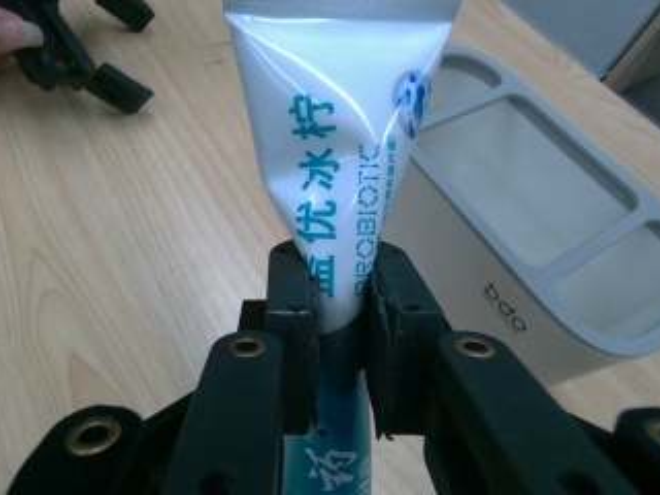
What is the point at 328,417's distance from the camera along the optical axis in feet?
0.311

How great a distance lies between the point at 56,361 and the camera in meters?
0.219

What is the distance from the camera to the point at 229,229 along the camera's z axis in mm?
278

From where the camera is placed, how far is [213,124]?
322 mm

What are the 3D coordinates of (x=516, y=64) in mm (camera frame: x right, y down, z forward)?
(167, -164, 416)

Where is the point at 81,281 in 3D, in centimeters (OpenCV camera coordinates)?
(-14.1, 1.9, 24.3)

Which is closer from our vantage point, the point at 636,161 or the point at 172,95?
the point at 172,95

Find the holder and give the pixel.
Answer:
[580,310]

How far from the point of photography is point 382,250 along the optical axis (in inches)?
3.96

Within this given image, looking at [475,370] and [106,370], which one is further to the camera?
[106,370]

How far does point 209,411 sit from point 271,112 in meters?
0.051

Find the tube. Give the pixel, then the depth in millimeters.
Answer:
(343, 135), 79 millimeters

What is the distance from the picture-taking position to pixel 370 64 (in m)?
0.076

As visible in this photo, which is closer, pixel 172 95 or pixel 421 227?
pixel 421 227

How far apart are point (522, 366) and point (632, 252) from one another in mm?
162

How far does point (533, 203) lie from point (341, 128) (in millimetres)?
175

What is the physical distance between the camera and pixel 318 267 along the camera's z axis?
8.8 cm

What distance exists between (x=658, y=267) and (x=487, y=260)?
79 millimetres

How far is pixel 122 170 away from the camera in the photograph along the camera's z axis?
0.288m
